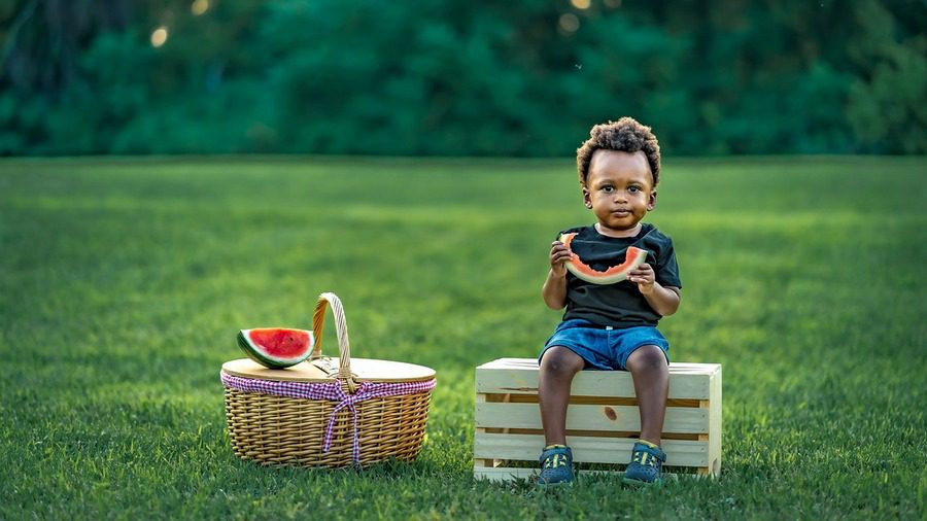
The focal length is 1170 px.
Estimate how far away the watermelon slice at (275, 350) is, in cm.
484.8
